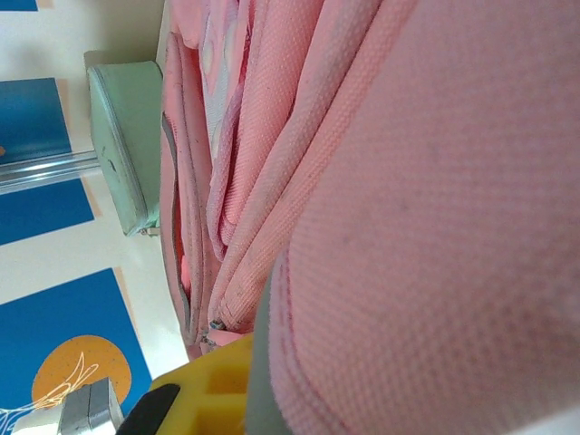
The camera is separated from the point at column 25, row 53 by 18.1 in.
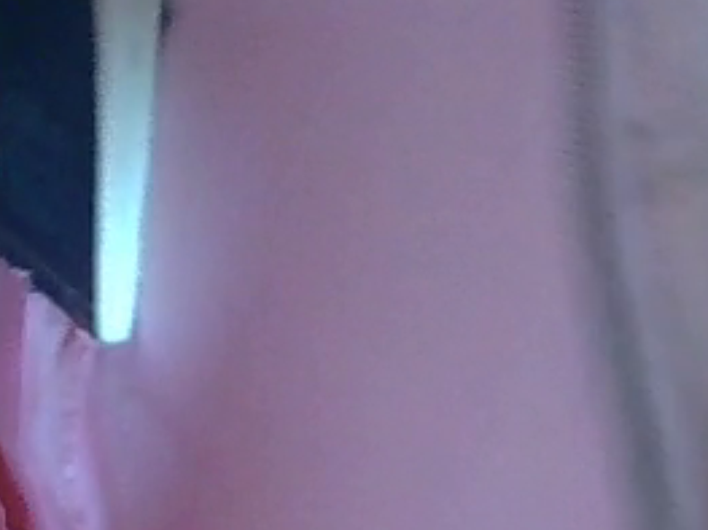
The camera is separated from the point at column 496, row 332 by 6.3 in.
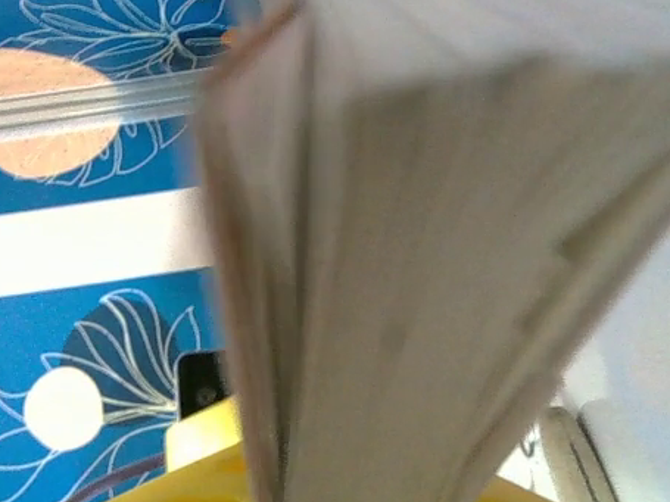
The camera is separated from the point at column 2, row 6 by 21.7 in.
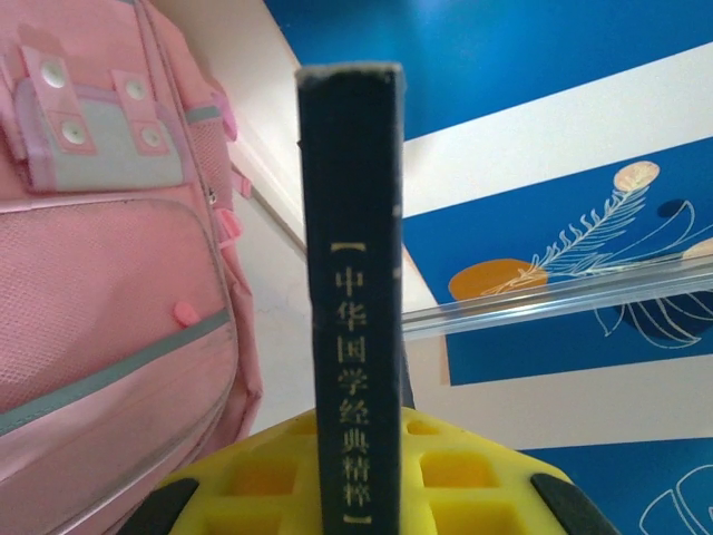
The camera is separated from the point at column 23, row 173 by 8.5 in.
